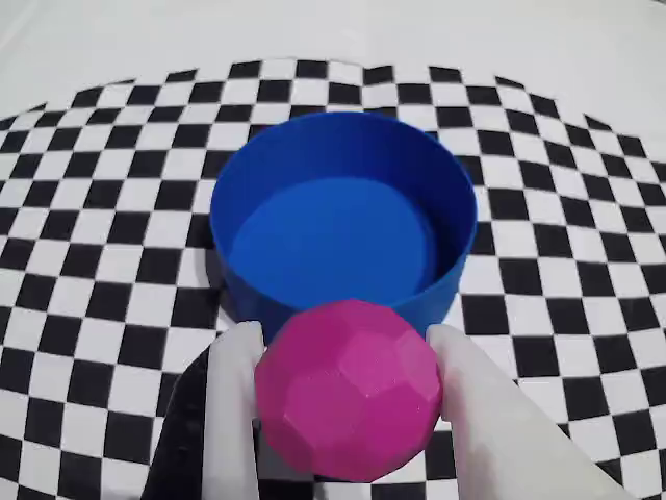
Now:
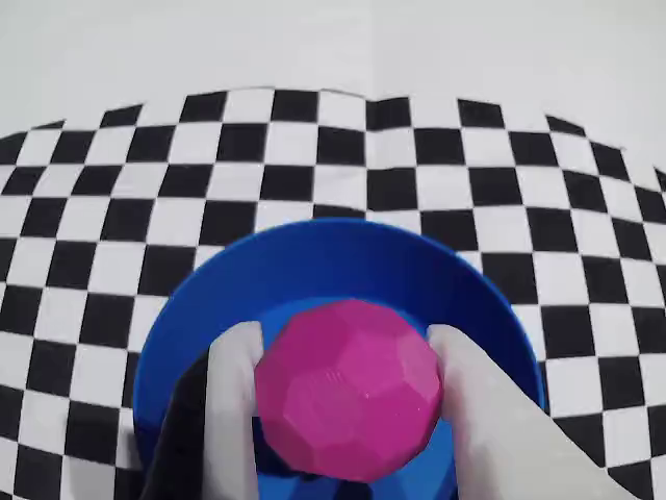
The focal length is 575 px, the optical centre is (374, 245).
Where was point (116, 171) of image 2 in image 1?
[180, 108]
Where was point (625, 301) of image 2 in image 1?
[553, 192]
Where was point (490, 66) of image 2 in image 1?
[454, 45]
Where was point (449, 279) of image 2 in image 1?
[415, 150]
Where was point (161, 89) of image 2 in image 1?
[211, 58]
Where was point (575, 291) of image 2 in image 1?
[513, 181]
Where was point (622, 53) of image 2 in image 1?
[564, 38]
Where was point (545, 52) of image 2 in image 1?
[499, 36]
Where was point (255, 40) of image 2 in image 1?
[280, 27]
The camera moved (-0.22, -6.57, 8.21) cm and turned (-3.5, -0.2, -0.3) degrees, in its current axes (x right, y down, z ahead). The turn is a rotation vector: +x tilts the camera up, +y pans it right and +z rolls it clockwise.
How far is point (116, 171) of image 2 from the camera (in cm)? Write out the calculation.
In image 1: (180, 108)
Lens distortion: too large to triangulate
Depth by eye ≈ 21.0 cm
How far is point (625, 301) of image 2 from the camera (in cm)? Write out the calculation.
In image 1: (553, 192)
Lens distortion: too large to triangulate
Depth by eye ≈ 19.8 cm
